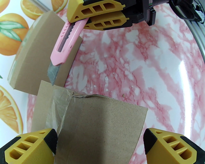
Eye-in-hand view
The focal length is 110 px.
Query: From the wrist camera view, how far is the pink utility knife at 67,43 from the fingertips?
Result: The fingertips are 0.095 m from the pink utility knife at 67,43.
